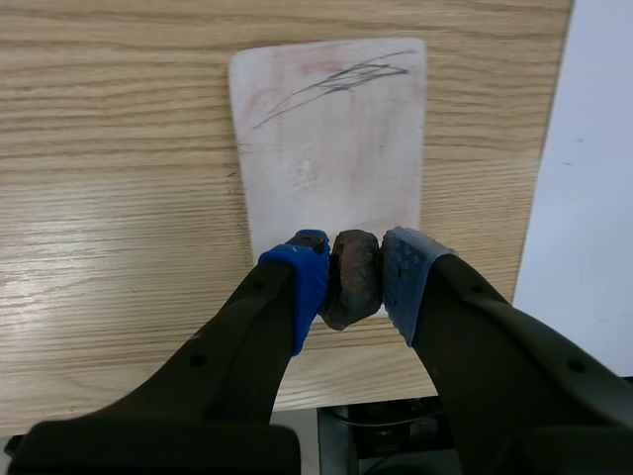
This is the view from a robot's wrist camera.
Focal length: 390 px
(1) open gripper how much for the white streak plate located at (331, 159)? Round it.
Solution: Looks like 6 centimeters.
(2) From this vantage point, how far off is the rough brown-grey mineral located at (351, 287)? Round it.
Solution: Estimated at 13 centimeters.
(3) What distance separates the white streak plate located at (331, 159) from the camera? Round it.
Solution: 12 centimeters.
